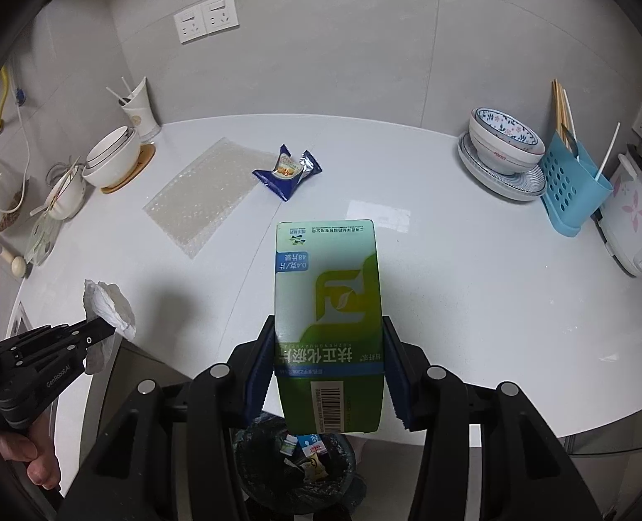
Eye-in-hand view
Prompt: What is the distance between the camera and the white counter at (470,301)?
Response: 27 centimetres

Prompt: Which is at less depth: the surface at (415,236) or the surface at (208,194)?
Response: The surface at (415,236)

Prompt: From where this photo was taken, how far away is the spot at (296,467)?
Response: 56 centimetres

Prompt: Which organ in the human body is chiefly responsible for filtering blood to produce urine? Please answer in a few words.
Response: The kidney.

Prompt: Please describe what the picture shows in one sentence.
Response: A black gripper holds a green box above a white counter on which bowls, utensil holders, a clear plastic sheet and a small blue packet are arranged, with a waste bin below.

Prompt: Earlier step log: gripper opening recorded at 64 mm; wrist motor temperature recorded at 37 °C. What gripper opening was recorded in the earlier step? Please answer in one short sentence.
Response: The recorded gripper opening was 64 mm.

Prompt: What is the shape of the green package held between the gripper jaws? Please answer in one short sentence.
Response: The green package is a rectangular box.

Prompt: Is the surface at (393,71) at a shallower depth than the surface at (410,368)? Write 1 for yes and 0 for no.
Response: 0

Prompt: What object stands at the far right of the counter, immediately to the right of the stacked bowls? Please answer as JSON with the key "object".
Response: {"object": "blue utensil holder"}

